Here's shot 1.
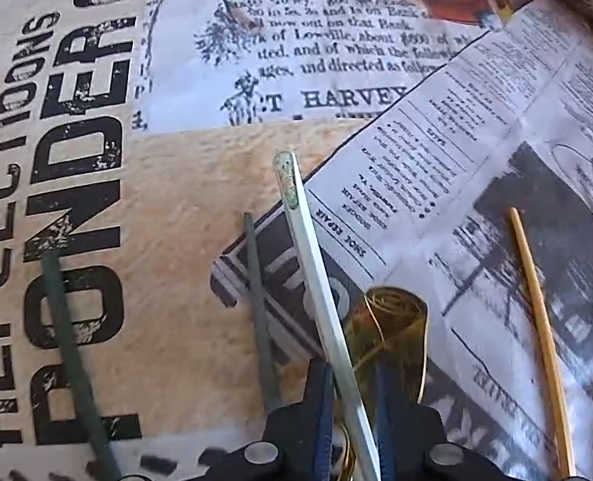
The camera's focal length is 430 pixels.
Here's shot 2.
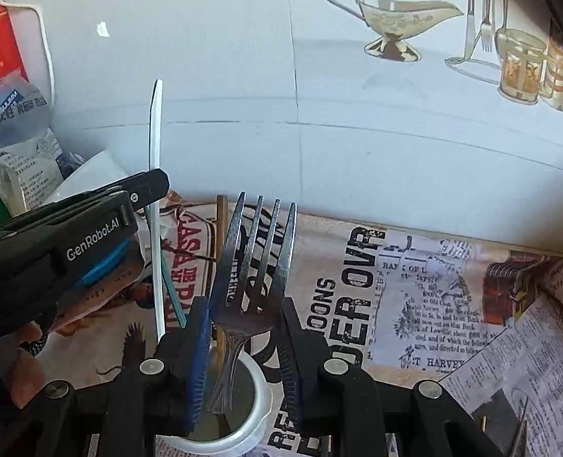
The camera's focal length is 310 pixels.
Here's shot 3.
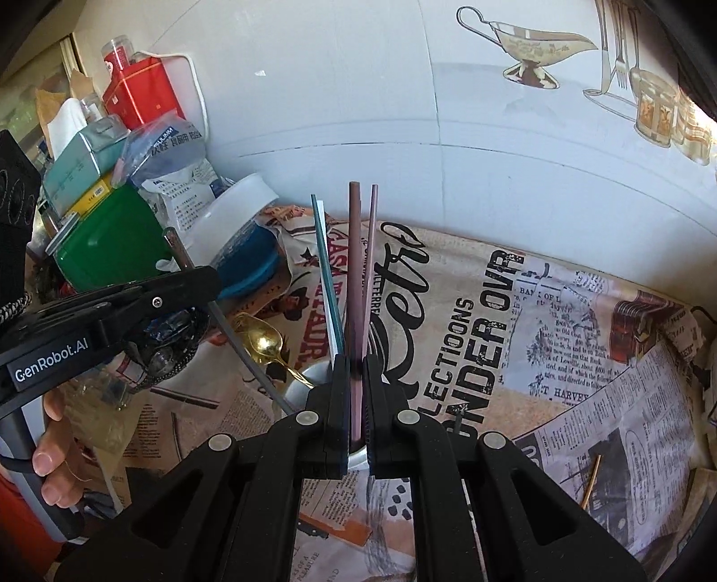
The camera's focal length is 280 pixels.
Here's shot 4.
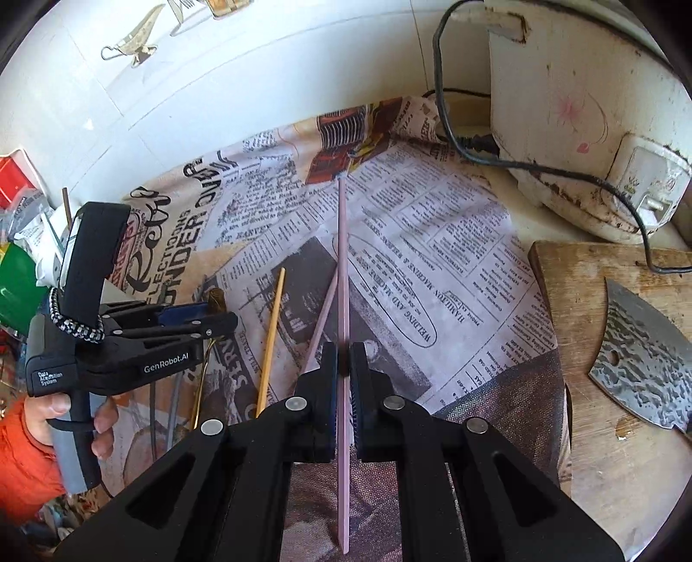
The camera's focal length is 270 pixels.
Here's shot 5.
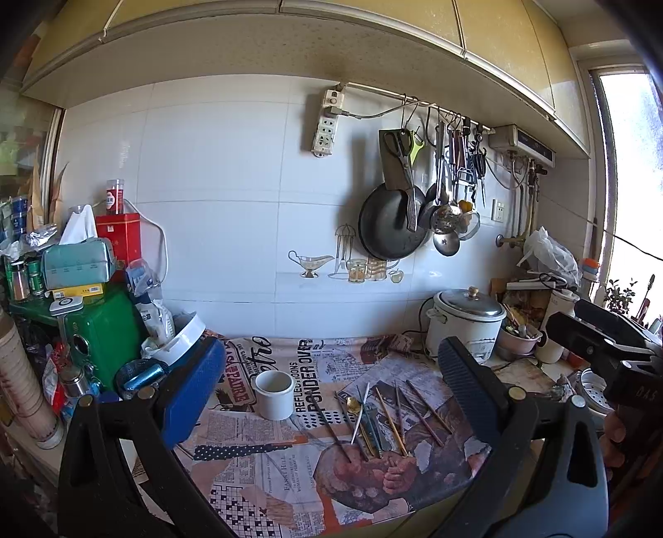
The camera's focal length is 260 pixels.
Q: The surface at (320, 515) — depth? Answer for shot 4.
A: 13.3 cm
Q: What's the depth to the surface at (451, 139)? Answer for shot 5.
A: 64.7 cm
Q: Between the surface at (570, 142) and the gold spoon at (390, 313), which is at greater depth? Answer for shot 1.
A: the surface at (570, 142)
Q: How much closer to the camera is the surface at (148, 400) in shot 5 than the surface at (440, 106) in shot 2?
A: 21.1 cm
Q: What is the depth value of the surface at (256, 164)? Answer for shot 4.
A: 36.2 cm
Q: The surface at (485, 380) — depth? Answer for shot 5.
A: 7.5 cm
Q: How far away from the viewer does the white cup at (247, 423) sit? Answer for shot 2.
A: 18.1 cm
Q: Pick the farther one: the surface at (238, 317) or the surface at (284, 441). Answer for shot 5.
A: the surface at (238, 317)
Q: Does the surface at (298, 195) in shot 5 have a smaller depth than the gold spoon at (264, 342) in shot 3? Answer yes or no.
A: no
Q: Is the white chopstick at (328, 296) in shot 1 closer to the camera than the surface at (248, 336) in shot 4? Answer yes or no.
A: yes
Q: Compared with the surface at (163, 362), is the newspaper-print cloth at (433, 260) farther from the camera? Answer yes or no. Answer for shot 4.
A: yes
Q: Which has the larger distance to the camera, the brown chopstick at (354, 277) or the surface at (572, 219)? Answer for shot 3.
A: the surface at (572, 219)
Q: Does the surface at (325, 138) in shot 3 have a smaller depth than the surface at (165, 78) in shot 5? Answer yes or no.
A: yes
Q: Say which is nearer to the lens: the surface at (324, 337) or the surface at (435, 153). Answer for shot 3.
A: the surface at (435, 153)
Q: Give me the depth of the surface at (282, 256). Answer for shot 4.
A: 25.2 cm
